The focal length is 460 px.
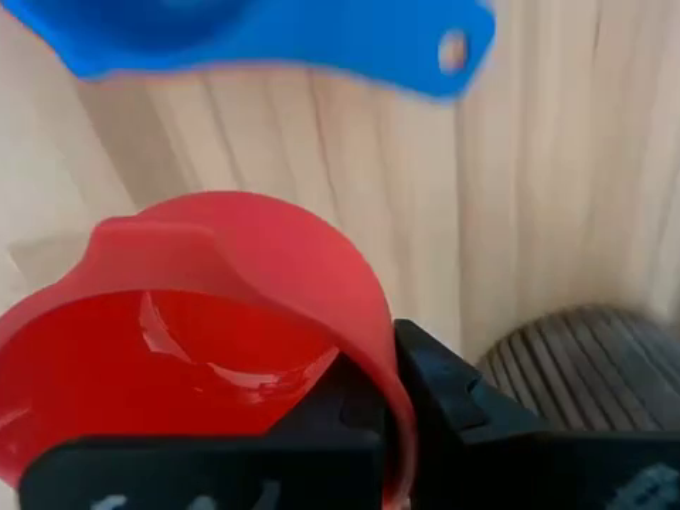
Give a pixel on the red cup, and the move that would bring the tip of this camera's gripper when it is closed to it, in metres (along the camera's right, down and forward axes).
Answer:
(203, 340), offset (-0.049, 0.004, 0.015)

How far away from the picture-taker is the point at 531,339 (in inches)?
9.45

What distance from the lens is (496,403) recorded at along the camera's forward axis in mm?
66

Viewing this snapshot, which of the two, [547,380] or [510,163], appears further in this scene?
[547,380]

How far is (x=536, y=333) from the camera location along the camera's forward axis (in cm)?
24.1

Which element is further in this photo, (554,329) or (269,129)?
(554,329)

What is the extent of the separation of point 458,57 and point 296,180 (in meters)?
0.081

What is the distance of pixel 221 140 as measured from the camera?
188 millimetres

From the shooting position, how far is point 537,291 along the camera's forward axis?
237 millimetres

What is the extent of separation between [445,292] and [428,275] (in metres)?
0.015

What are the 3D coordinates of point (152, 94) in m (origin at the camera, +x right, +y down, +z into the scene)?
(-0.072, -0.062, 0.177)

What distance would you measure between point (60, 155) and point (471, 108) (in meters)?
0.169

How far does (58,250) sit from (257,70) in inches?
4.96

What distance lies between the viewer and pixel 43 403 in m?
0.091

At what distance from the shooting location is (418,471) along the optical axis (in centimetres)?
7.7

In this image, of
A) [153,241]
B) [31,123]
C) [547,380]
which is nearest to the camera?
[153,241]

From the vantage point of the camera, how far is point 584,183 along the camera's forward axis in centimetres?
20.4

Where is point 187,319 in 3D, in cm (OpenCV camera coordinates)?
(-4.0, 1.7, 12.1)
